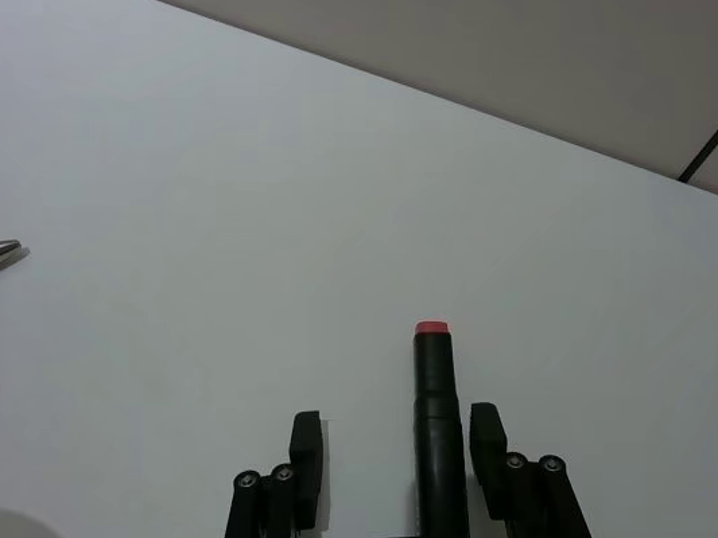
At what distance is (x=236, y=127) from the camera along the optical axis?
26.6 cm

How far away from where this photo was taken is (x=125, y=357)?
20.4 centimetres

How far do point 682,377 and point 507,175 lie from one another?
0.115 m

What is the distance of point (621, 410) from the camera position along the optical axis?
193 millimetres

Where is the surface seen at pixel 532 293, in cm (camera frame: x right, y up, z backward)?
(7.3, -1.0, -21.9)

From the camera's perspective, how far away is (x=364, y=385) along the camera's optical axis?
199 mm

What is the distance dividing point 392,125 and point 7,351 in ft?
0.631

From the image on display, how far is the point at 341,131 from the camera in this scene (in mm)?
265

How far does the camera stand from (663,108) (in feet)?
0.745

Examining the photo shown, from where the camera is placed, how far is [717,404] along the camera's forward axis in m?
0.194

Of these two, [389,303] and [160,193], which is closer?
[389,303]

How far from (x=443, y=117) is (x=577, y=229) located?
8.8 centimetres

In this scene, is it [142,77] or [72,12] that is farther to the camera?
[72,12]

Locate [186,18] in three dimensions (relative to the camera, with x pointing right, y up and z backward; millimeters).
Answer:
(-99, 144, -308)

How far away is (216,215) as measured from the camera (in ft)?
0.782

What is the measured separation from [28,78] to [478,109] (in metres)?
0.235

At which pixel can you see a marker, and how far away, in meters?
(435, 405), 0.176 meters

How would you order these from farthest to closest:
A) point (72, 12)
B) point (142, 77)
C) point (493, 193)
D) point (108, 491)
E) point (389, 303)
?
point (72, 12) > point (142, 77) > point (493, 193) > point (389, 303) > point (108, 491)
